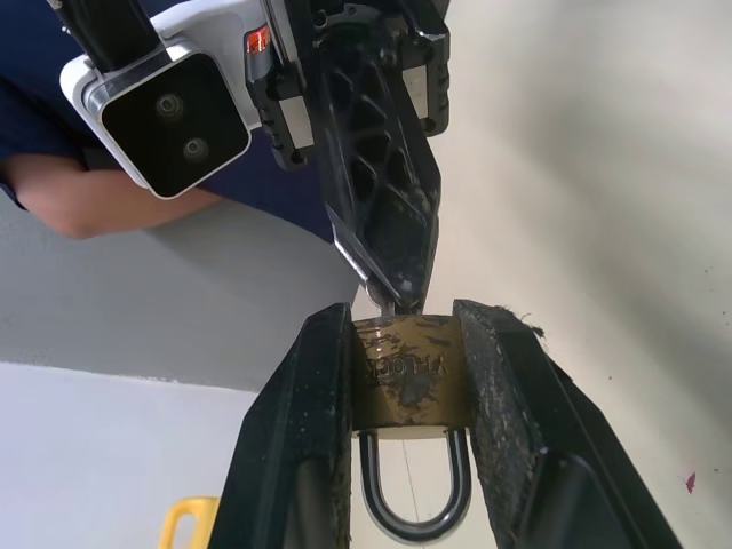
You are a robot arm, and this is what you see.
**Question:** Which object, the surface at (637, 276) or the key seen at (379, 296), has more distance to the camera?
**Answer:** The surface at (637, 276).

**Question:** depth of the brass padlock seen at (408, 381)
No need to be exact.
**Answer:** 88 mm.

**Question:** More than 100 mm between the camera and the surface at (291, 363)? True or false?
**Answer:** False.

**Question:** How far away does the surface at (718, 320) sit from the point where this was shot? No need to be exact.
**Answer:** 155 mm.

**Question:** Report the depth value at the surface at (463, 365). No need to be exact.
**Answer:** 91 mm.

